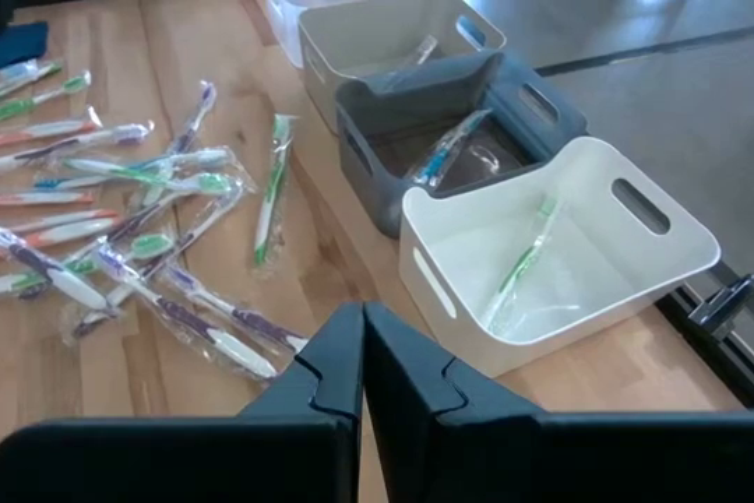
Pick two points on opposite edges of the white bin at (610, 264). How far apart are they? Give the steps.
True size ≈ 20.5 cm
Edge pixels: (415, 300), (661, 190)
Size in the image = sqrt((661 - 415)^2 + (300 - 190)^2) = 269 px
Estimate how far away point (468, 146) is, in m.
0.476
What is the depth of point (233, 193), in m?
0.433
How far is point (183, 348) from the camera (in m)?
0.340
